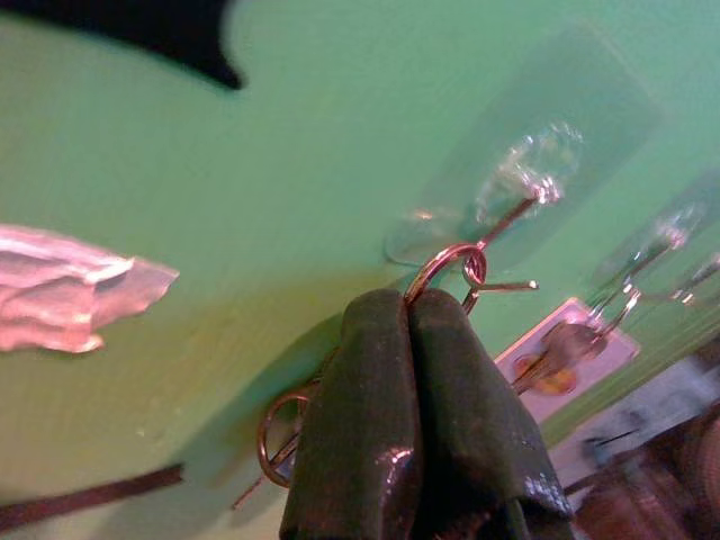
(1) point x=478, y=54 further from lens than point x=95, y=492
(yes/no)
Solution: No
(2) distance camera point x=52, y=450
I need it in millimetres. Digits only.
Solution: 103
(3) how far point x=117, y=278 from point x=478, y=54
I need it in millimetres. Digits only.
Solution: 74
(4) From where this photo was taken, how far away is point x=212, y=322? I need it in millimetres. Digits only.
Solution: 97
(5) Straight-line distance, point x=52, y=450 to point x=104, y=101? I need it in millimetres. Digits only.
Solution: 84
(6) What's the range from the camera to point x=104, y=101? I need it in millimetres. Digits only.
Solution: 60
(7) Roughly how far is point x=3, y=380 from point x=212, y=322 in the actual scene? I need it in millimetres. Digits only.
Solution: 37
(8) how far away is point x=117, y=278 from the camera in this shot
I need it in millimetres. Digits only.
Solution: 78
